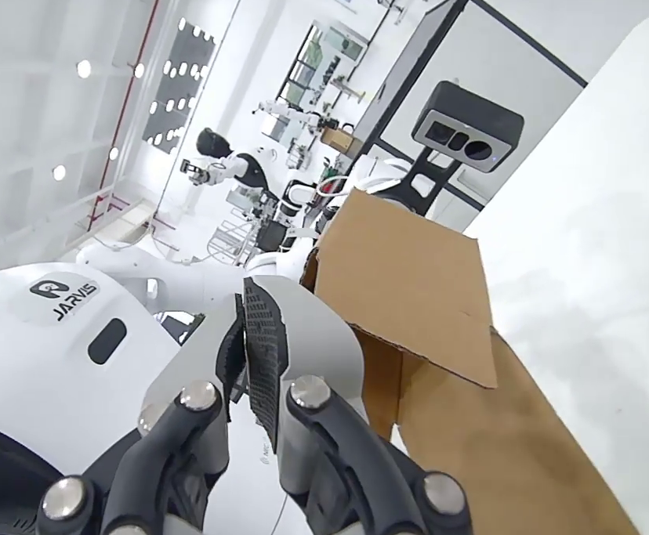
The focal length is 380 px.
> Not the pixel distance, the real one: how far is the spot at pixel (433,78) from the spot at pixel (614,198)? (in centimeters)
61.6 centimeters
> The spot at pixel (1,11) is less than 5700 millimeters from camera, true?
yes
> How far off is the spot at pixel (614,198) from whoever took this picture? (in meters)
0.532 meters
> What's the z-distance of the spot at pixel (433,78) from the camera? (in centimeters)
100.4 centimeters
